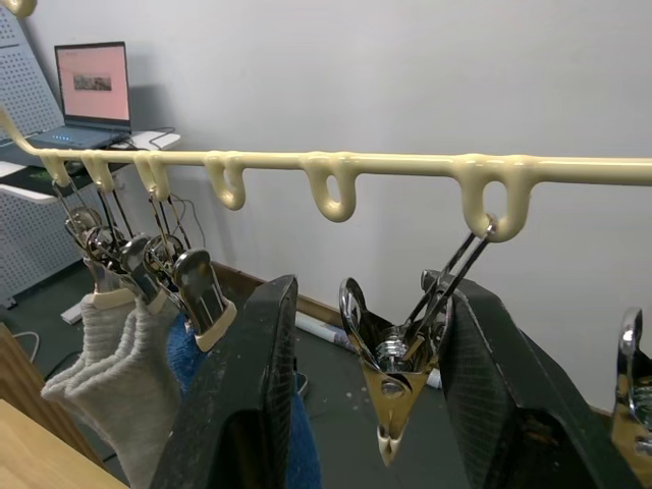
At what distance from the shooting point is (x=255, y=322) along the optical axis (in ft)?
0.25

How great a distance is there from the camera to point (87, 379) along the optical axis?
0.20m

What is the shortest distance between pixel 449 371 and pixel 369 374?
19 millimetres

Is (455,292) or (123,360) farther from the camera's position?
(123,360)

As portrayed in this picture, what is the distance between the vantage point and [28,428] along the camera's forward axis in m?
0.32

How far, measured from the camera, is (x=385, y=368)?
0.09 meters

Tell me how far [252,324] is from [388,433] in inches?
2.12

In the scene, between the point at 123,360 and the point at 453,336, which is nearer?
the point at 453,336

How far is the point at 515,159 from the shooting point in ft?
0.27

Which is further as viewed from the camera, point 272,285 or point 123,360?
point 123,360

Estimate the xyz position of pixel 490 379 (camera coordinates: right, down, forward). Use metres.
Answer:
(0.028, 0.023, 0.067)

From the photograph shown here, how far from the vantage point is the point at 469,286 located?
0.08 meters

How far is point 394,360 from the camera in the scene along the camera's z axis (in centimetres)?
9.0

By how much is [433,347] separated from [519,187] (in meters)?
0.04

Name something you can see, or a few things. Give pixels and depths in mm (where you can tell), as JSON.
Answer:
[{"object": "bare metal clip", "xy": [392, 396], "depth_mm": 92}, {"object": "laptop", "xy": [94, 88]}]

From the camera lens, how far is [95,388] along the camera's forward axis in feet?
0.66

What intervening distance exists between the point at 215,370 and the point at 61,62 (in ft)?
4.61

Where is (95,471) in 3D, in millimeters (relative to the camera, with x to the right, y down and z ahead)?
(-166, 164, 283)
